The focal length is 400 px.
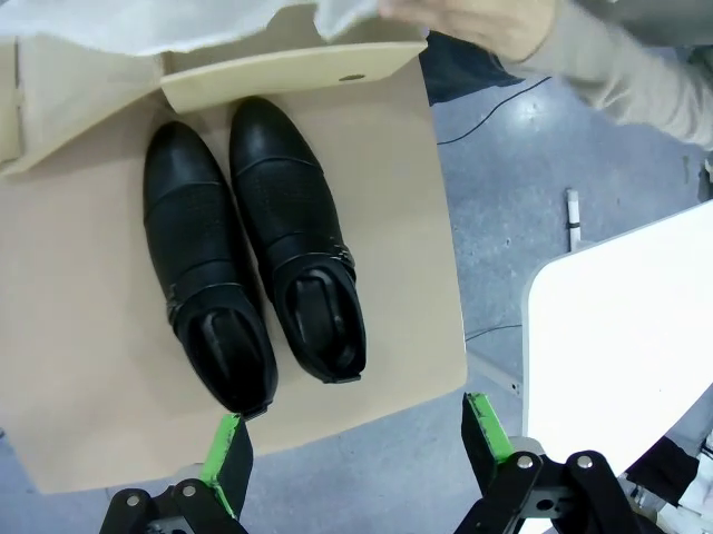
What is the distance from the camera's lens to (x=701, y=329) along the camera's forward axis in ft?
2.399

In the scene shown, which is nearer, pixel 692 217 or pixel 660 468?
pixel 692 217

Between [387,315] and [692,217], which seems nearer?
[387,315]

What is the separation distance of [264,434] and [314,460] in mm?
1148

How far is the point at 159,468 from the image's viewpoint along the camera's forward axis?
1.320 ft

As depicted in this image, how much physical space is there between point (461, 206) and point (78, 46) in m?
1.361

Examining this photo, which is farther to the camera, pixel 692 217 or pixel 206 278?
pixel 692 217

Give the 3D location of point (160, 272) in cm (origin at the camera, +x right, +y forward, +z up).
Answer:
(-16.8, 32.4, 0.5)

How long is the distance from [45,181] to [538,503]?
1.493ft

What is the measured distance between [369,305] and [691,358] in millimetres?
883

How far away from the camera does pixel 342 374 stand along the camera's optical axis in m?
0.342

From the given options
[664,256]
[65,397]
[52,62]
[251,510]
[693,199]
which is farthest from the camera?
[693,199]

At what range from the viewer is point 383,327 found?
0.451 metres

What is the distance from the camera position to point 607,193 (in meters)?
1.702

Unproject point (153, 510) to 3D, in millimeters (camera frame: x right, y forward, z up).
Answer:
(-52, 84, -60)

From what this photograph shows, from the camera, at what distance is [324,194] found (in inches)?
14.15

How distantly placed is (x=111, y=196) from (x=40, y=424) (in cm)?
28.4

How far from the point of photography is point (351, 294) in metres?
0.342

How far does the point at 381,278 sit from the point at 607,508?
37.7cm

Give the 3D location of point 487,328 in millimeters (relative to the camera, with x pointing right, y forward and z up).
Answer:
(541, 1596, -209)

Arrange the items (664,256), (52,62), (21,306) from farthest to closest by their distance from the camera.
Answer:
(664,256)
(21,306)
(52,62)

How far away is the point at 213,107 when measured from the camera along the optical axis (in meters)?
0.350

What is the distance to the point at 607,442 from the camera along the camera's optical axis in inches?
26.28
